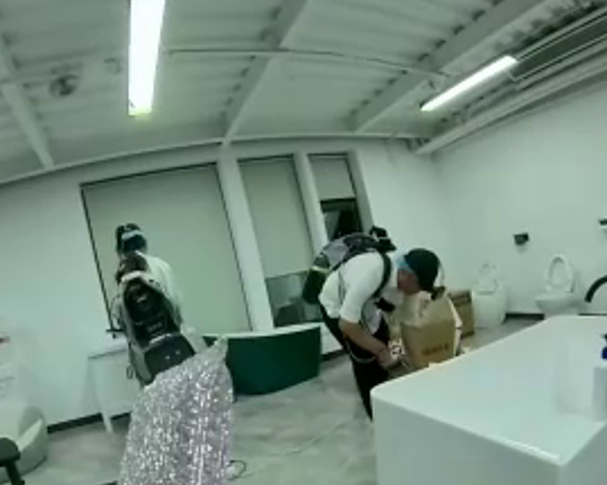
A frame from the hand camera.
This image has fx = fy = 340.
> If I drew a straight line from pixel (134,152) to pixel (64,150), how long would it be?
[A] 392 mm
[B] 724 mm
B
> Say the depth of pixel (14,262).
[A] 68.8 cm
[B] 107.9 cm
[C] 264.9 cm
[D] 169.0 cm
C
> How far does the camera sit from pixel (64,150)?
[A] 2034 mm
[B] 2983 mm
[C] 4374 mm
B
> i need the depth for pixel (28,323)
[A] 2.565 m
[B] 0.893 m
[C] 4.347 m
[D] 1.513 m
A
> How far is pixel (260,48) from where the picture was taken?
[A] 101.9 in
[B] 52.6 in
A
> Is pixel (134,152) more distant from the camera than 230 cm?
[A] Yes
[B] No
A
